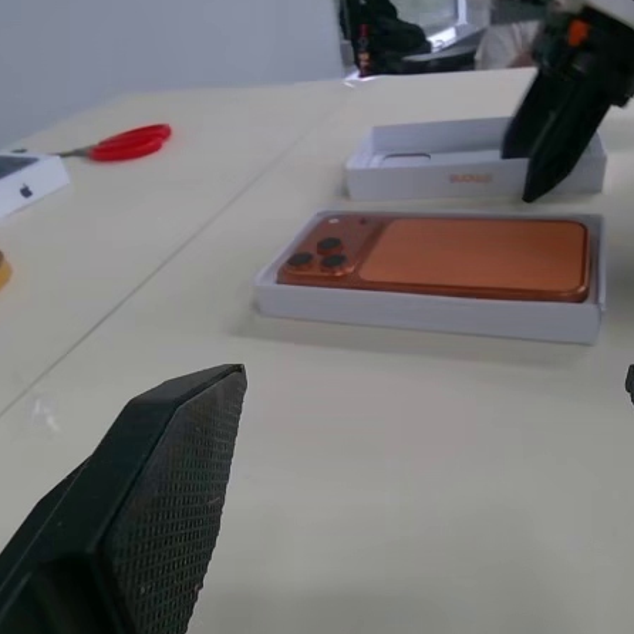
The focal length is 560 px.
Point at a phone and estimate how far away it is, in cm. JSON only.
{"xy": [501, 259], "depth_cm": 27.8}
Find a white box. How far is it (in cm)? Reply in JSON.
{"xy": [570, 323], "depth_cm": 24.5}
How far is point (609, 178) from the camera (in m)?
0.38
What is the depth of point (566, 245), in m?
0.28
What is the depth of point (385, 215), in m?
0.33
